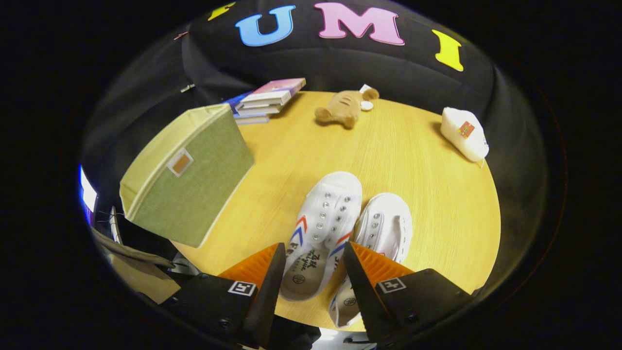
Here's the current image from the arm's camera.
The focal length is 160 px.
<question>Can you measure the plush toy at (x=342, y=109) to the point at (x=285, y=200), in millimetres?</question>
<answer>~304 millimetres</answer>
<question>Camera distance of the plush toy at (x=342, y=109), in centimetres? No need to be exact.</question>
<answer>~38 centimetres</answer>
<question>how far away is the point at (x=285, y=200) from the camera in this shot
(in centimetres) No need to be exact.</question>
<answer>~28 centimetres</answer>
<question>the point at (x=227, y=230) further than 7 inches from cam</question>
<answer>yes</answer>
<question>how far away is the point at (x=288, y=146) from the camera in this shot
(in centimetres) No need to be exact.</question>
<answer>~38 centimetres</answer>
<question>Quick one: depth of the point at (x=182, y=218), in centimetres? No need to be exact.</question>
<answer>~19 centimetres</answer>
